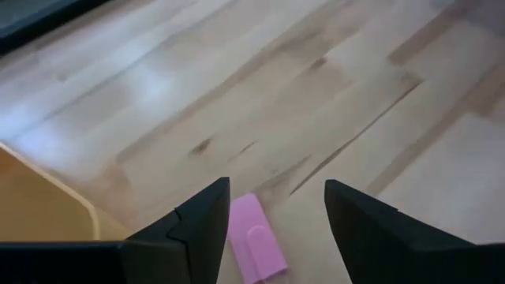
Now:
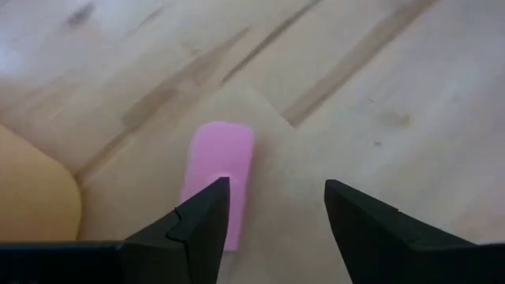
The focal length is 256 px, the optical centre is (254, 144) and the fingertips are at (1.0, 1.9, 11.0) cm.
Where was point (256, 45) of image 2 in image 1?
[315, 167]
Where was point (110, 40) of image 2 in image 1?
[219, 163]
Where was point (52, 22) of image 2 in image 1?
[184, 151]
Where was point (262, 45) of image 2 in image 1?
[319, 167]
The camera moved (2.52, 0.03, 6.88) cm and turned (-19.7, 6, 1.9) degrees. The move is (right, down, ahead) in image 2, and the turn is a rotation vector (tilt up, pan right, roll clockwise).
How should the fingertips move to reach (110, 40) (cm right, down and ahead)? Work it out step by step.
Match in image 1: (219, 163)
Lens distortion: small
Without the rotation = (219, 163) rotated by (19.7, -6, -1.9) degrees = (188, 74)
Parallax in x = 188 - 110 = 78 px
Pixels from centre = 188 - 254 = -66 px
Depth = (focal length * move right - pixels from centre * move ahead) / parallax = (256 * 2.52 - (-66) * 6.88) / 78 = (645.12 - (-454.08)) / 78 = 1099.2 / 78 = 14.1 cm
Right of the camera = (x - centre x) * depth / focal length = (110 - 254) * 14.1 / 256 = -7.9 cm
Down from the camera = (y - centre y) * depth / focal length = (40 - 144) * 14.1 / 256 = -5.7 cm
Offset = (right, down, depth) - fingertips = (-7.9, -5.7, 14.1) - (1.0, 1.9, 11.0) = (-8.9, -7.6, 3.1) cm
Between the fingers? no
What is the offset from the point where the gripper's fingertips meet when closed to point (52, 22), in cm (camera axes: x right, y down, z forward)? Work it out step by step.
Match in image 1: (184, 151)
Lens distortion: small
Without the rotation = (184, 151) rotated by (19.7, -6, -1.9) degrees = (148, 62)
Parallax in x = 148 - 52 = 96 px
Pixels from centre = 148 - 254 = -106 px
Depth = (focal length * move right - pixels from centre * move ahead) / parallax = (256 * 2.52 - (-106) * 6.88) / 96 = (645.12 - (-729.28)) / 96 = 1374.4 / 96 = 14.3 cm
Right of the camera ~ -11.5 cm
Down from the camera ~ -6.9 cm
Offset = (right, down, depth) - fingertips = (-11.5, -6.9, 14.3) - (1.0, 1.9, 11.0) = (-12.5, -8.8, 3.3) cm
Between the fingers? no
